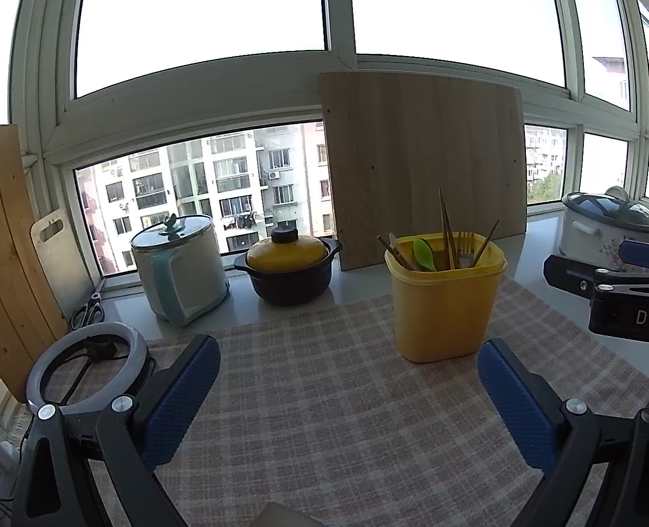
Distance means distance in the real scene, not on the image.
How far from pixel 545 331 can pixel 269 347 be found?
1.410 feet

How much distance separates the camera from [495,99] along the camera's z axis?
2.022 feet

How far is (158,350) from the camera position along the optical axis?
44.7cm

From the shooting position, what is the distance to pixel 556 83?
2.428ft

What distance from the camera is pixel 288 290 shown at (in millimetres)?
525

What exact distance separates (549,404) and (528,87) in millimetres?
1044

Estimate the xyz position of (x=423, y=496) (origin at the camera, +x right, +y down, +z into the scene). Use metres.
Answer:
(0.087, 0.219, 0.218)

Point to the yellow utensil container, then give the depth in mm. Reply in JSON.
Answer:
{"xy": [446, 303], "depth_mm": 332}

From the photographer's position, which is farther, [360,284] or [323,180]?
[323,180]

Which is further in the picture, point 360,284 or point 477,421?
point 360,284

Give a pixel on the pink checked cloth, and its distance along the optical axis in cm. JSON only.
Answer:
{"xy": [325, 436], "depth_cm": 30.1}

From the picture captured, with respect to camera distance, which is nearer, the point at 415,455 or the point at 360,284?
the point at 415,455

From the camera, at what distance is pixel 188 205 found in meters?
0.666

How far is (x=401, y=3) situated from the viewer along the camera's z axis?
0.563 meters

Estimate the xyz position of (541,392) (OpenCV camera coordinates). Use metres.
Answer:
(0.062, 0.039, 0.068)

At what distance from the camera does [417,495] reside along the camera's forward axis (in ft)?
0.724

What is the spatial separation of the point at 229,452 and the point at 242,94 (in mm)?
597

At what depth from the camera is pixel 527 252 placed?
642 mm

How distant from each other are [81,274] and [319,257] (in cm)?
58.0
